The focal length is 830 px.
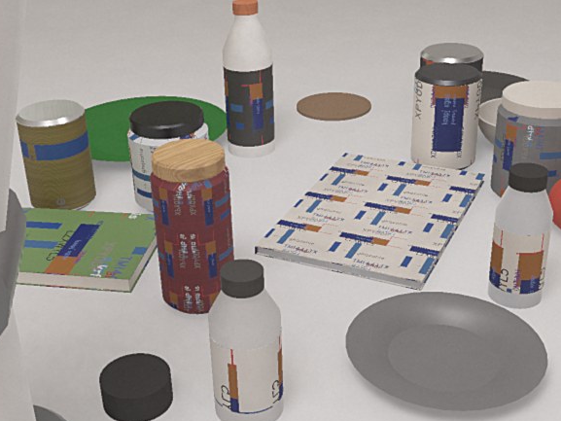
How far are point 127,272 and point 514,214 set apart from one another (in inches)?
13.50

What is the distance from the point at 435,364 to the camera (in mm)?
654

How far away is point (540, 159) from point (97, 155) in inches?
20.19

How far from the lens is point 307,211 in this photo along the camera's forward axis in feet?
2.863

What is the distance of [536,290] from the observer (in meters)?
0.720

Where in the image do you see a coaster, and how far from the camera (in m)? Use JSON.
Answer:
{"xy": [333, 106], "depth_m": 1.163}

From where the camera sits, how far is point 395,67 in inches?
51.93

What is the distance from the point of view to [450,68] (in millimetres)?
959

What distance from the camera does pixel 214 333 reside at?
57.0 cm

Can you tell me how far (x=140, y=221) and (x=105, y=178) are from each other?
0.155 meters

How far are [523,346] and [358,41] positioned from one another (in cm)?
89.2

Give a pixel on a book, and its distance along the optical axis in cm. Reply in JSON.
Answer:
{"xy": [86, 249], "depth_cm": 80.2}

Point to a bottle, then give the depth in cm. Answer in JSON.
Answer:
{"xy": [248, 84], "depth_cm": 97.9}

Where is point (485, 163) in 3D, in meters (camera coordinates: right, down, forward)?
(0.239, -0.055, 0.989)

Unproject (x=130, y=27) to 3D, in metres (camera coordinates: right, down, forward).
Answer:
(-0.291, -0.356, 1.597)

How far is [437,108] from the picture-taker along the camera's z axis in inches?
36.83

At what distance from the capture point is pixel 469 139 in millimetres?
957
